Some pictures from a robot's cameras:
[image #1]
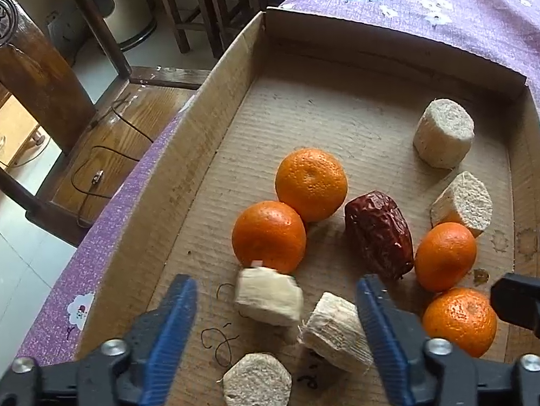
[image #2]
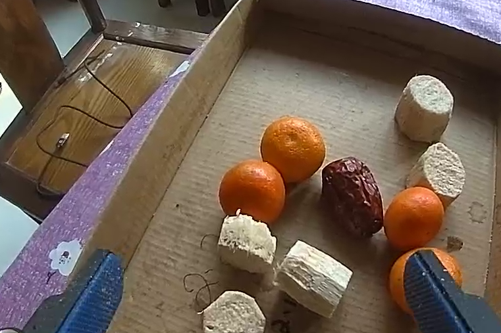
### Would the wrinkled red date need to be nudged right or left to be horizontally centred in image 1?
left

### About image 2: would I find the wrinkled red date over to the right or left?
right

